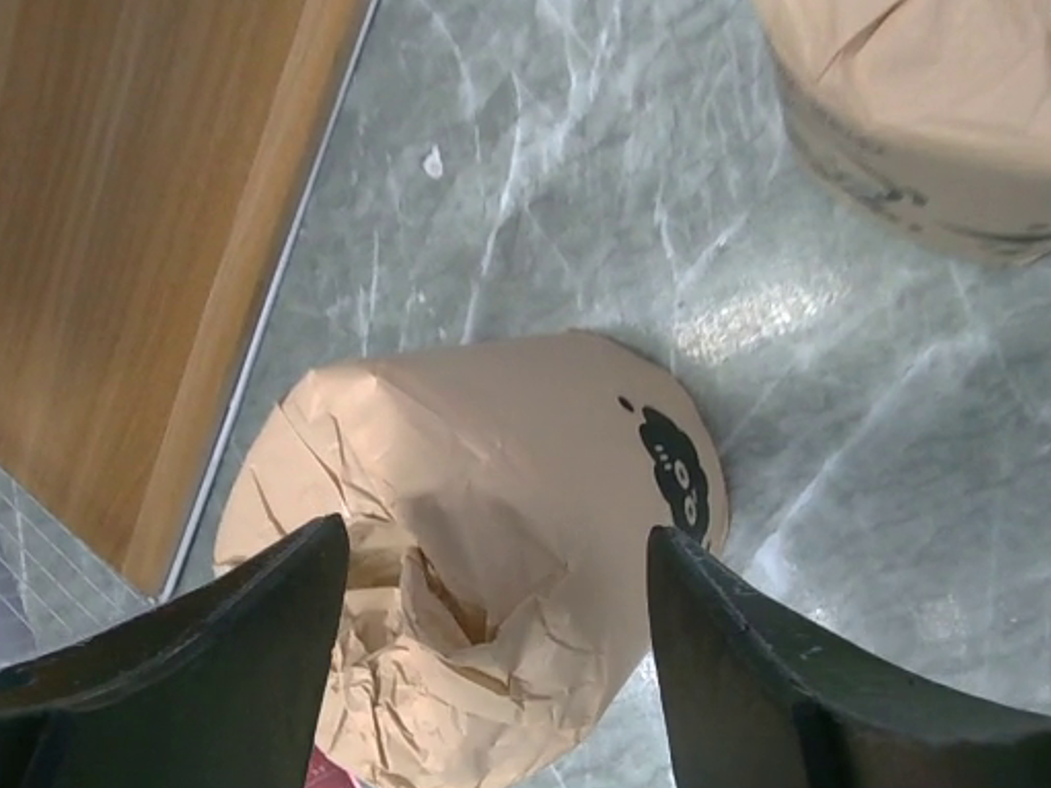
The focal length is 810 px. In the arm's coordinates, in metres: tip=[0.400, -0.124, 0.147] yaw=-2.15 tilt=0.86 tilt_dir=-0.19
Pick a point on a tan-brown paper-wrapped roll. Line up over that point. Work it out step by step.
Tan-brown paper-wrapped roll: at (498, 476)
Spot straight below the gripper: (543, 518)
Error right in the picture ≈ -0.009 m
Error up in the picture ≈ 0.008 m
Picture right, in the arm's axes = (cos(yaw), sin(yaw)) = (cos(-2.15), sin(-2.15)) = (-0.547, -0.837)
Picture up, in the arm's axes = (-sin(yaw), cos(yaw)) = (0.837, -0.547)
Move = error right × picture right + error up × picture up = -0.009 × (-0.547, -0.837) + 0.008 × (0.837, -0.547) = (0.012, 0.003) m
New position = tip + move = (0.400, -0.124) + (0.012, 0.003) = (0.412, -0.121) m
Length of the move = √(0.012² + 0.003²) = 0.012 m
Lined up before the move (within 0.02 m)? 0.012 < 0.02, so yes
